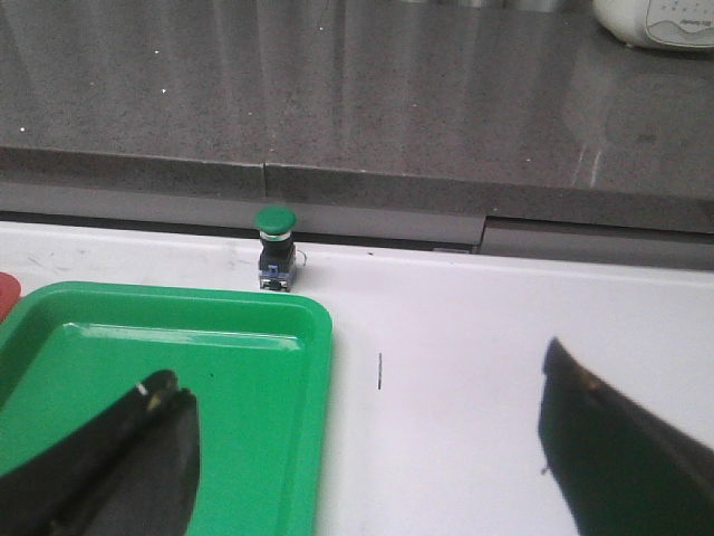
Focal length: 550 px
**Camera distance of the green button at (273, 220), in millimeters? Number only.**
493

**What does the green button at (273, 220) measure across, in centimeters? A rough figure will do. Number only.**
4

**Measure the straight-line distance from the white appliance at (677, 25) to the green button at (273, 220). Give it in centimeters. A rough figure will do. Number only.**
70

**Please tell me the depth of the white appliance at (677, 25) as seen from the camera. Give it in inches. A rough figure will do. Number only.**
32

